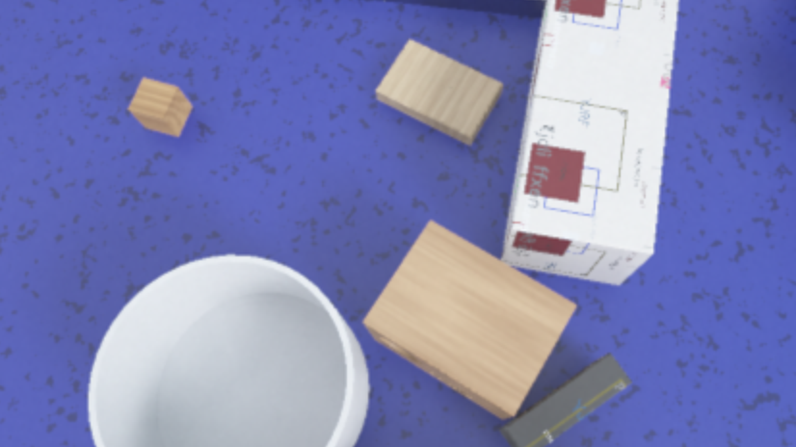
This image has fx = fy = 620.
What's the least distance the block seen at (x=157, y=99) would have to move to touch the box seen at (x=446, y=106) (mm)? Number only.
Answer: 95
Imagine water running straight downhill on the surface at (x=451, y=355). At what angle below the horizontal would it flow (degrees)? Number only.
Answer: 0
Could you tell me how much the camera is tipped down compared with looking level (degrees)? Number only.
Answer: 69
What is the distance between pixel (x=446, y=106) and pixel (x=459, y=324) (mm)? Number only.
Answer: 120
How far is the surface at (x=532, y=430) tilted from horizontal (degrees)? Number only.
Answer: 0
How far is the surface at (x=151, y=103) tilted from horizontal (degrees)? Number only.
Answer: 1
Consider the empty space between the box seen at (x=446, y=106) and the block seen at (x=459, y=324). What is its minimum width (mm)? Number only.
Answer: 58
